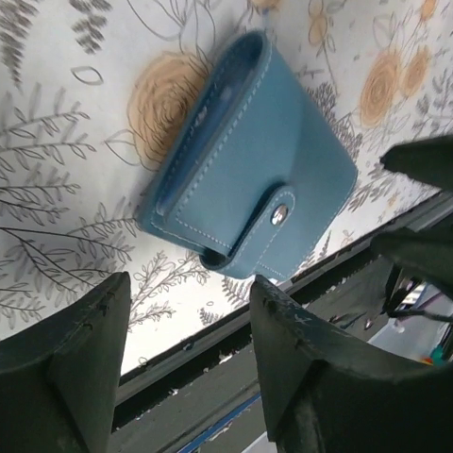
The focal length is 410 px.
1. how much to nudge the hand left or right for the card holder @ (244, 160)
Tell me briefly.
2.0 centimeters right to line up with the card holder @ (244, 160).
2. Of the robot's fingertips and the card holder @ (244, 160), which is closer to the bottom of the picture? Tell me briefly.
The robot's fingertips are nearer the bottom of the picture than the card holder @ (244, 160).
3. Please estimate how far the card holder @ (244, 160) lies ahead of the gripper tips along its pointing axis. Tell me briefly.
Something like 3.0 centimeters.
